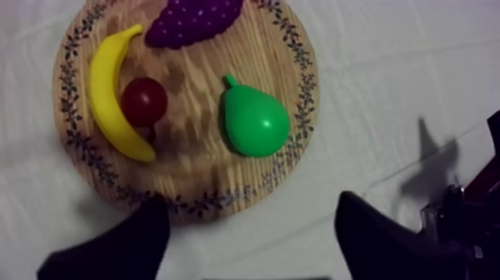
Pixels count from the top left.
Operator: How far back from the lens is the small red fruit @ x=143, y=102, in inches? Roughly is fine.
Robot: 11 in
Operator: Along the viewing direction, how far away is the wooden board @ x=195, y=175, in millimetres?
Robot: 330 mm
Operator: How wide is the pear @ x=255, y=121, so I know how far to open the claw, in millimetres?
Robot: 77 mm
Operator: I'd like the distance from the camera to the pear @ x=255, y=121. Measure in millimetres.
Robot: 291 mm
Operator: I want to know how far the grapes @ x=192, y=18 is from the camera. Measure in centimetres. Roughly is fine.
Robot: 30 cm
